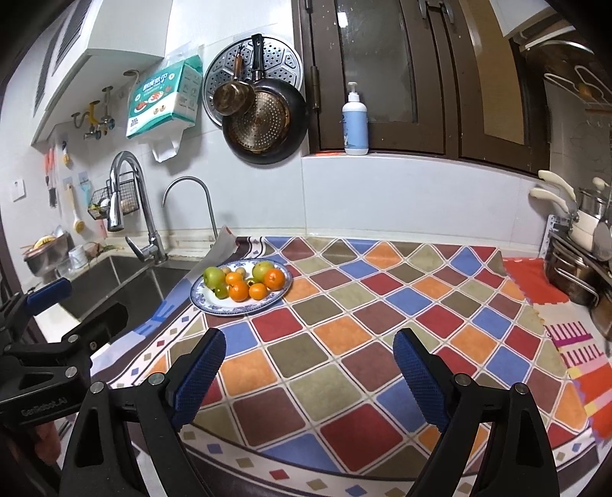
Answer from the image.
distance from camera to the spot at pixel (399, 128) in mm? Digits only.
504
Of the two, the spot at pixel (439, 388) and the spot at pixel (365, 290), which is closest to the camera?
spot at pixel (439, 388)
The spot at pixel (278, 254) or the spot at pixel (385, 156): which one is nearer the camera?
spot at pixel (385, 156)
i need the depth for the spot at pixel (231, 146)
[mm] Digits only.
533
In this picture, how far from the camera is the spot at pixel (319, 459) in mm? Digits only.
177
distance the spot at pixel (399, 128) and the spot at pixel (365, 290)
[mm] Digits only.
421
